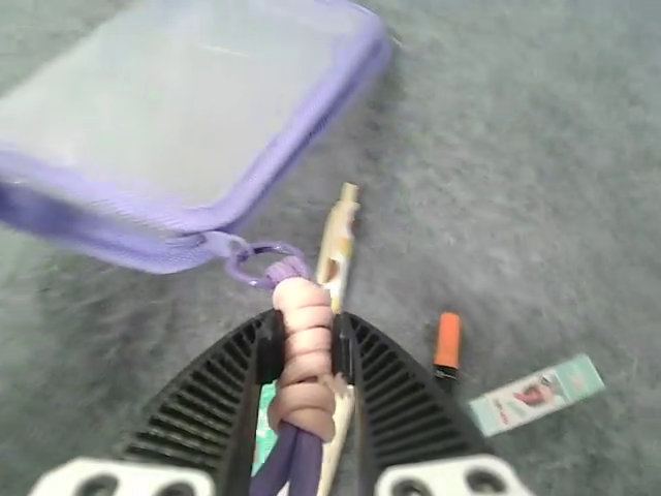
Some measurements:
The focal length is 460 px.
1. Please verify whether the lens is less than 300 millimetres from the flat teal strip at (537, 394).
Yes
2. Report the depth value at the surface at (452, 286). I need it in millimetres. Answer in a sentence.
The surface at (452, 286) has a depth from the camera of 246 millimetres.
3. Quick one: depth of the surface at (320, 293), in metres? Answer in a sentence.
The z-distance from the camera to the surface at (320, 293) is 0.137 metres.
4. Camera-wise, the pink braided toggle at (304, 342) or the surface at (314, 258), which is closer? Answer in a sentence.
Out of the pink braided toggle at (304, 342) and the surface at (314, 258), closest to the camera is the pink braided toggle at (304, 342).
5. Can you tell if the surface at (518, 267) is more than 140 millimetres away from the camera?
Yes
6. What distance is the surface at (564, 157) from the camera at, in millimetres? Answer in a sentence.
From where the picture was taken, the surface at (564, 157) is about 271 millimetres away.
